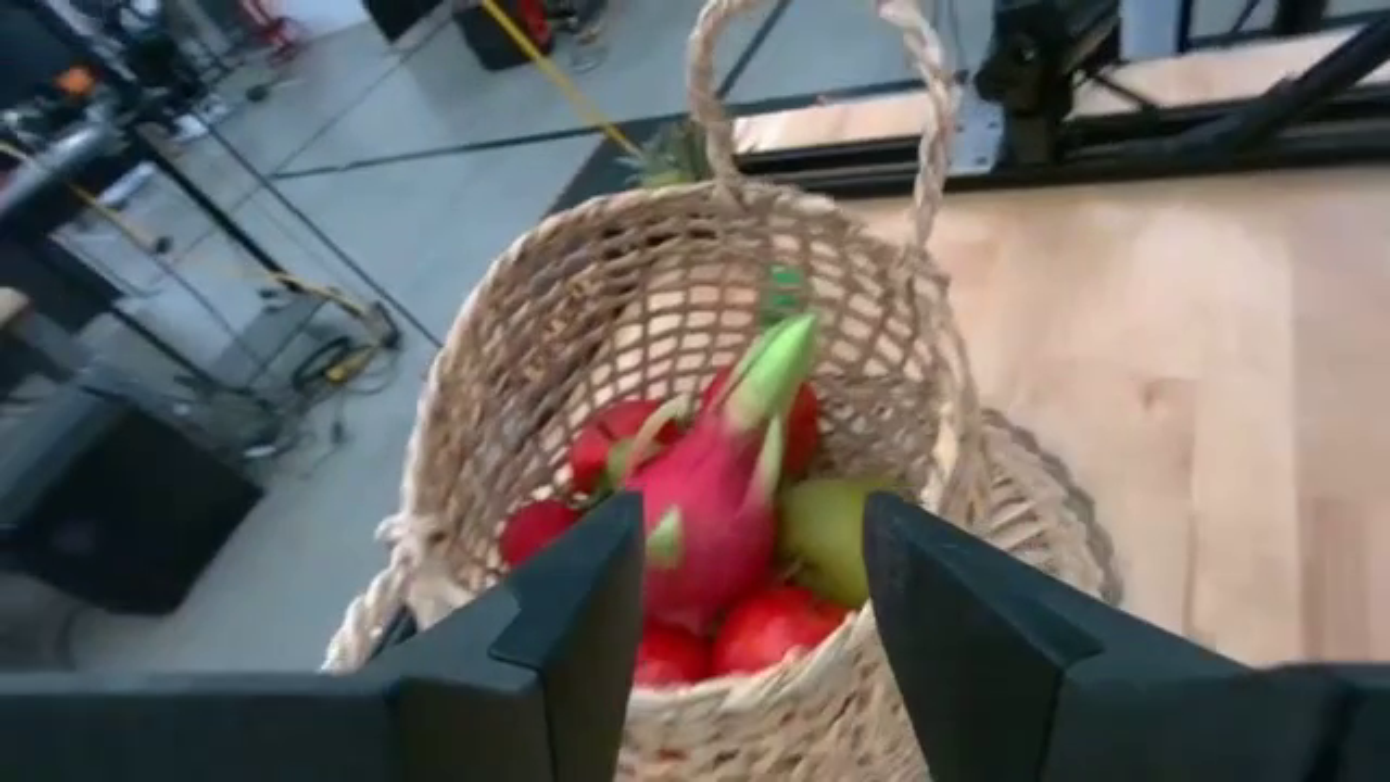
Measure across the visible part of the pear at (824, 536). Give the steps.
True span ≈ 6.3 cm
Edges: (817, 592), (832, 478)
Span in the image = √((832 - 817)² + (592 - 478)²) = 115 px
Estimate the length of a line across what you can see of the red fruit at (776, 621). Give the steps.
True span ≈ 6.4 cm
Edges: (713, 648), (827, 600)
Span in the image = √((827 - 713)² + (648 - 600)²) = 124 px
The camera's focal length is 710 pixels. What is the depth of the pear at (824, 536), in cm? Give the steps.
Depth = focal length × true span / span in the image = 710 × 6.3 / 115 = 38.9 cm
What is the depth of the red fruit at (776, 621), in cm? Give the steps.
Depth = focal length × true span / span in the image = 710 × 6.4 / 124 = 36.6 cm
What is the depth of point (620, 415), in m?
0.480
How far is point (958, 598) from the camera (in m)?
0.078
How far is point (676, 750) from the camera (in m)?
0.243
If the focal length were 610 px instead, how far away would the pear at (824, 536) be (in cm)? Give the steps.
Depth = focal length × true span / span in the image = 610 × 6.3 / 115 = 33.4 cm
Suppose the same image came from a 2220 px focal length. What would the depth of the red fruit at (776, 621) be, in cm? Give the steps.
Depth = focal length × true span / span in the image = 2220 × 6.4 / 124 = 114.6 cm
